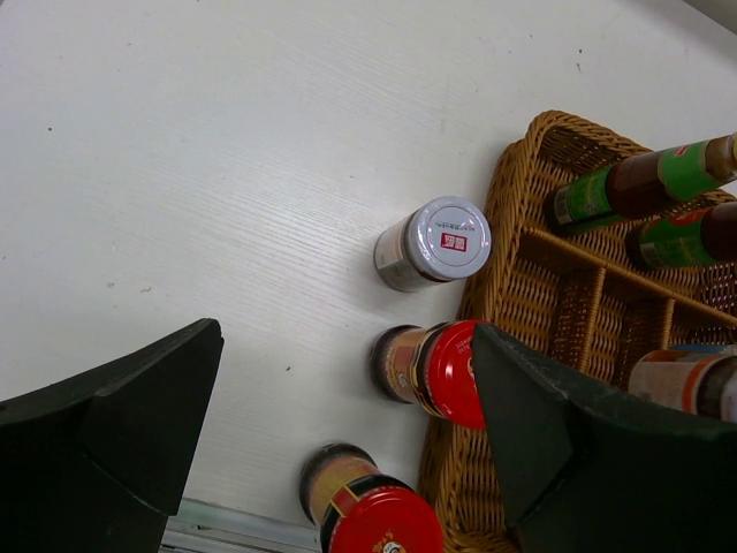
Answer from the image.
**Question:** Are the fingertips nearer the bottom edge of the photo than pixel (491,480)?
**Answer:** No

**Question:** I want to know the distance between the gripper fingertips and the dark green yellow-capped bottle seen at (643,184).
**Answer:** 0.314 metres

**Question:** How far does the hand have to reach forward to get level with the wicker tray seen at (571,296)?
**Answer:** 0.182 metres

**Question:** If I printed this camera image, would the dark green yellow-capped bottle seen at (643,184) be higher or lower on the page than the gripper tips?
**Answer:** Higher

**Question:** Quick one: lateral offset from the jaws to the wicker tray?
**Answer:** 0.207 metres right

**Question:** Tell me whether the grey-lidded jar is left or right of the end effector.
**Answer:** Right

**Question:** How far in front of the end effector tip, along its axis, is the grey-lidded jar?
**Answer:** 0.142 metres

